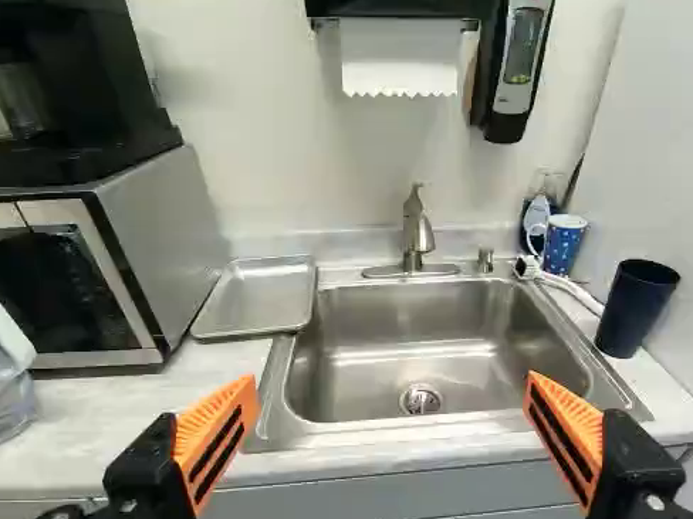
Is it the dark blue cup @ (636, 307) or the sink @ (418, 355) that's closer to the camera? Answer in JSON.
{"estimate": "dark blue cup"}
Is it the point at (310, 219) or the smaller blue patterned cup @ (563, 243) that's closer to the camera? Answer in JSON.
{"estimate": "smaller blue patterned cup @ (563, 243)"}
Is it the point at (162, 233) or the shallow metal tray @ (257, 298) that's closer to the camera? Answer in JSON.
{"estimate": "point at (162, 233)"}
